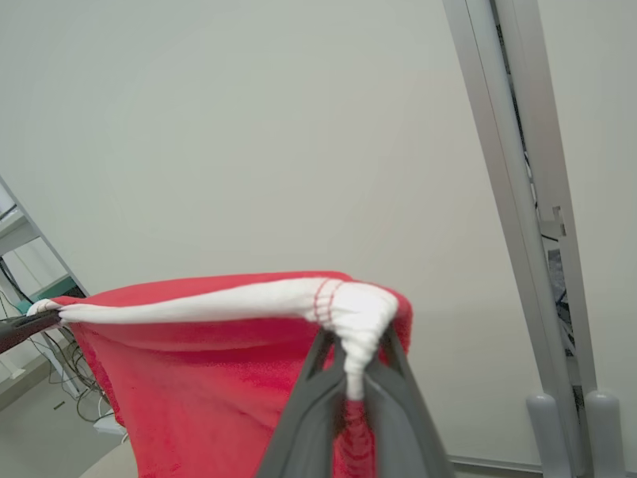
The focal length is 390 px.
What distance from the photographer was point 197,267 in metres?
0.730

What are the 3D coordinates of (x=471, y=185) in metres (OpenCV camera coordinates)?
(0.163, -0.057, 0.413)

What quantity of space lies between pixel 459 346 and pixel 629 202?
26.7cm

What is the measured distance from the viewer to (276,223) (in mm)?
583

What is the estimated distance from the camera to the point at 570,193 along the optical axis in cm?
37.2

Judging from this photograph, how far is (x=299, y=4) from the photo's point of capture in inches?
16.72

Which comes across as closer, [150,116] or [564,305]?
[564,305]

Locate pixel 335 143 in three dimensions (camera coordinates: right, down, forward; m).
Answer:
(0.020, -0.112, 0.474)

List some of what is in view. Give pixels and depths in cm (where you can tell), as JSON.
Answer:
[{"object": "metal post", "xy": [519, 205], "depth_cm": 39.8}, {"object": "red garment", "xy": [203, 396]}]

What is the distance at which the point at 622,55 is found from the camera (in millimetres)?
309

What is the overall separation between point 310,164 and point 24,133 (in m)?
0.627

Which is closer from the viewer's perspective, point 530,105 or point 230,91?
point 530,105

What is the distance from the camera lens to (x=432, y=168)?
42.7 cm

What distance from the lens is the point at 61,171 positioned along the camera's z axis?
79.9cm

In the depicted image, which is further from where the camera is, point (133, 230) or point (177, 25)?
point (133, 230)

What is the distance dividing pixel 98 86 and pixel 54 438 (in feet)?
4.593

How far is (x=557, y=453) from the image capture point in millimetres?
475

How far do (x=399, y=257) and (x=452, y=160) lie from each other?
0.142m
